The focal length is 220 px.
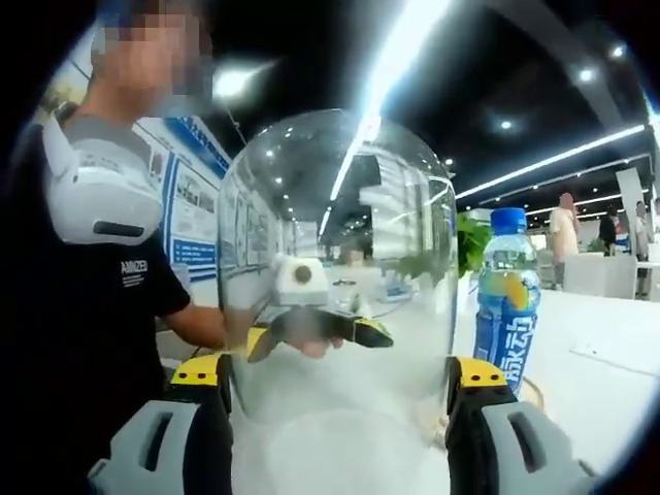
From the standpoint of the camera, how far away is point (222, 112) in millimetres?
2128

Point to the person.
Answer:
(93, 309)

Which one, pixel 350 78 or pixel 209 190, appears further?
pixel 209 190

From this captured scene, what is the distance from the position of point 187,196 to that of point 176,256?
0.637 metres

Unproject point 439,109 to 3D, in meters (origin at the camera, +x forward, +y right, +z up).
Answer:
(2.126, 1.291, 1.850)

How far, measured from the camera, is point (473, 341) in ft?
1.180

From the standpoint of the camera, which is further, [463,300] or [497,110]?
[497,110]

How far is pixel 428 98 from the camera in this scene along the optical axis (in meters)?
1.978

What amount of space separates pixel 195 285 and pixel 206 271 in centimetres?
33.8

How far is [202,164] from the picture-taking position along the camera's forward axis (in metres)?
2.042

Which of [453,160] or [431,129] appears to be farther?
[453,160]

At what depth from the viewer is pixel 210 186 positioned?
92.25 inches

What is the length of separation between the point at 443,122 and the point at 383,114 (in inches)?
33.93

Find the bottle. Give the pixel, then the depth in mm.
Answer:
(507, 299), 147 mm

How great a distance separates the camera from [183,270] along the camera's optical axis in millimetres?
1284

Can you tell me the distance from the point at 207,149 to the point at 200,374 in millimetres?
2907

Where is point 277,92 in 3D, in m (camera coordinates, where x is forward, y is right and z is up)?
(2.018, -0.738, 1.949)

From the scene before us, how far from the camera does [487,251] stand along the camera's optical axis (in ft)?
0.590

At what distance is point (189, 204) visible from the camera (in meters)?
1.840
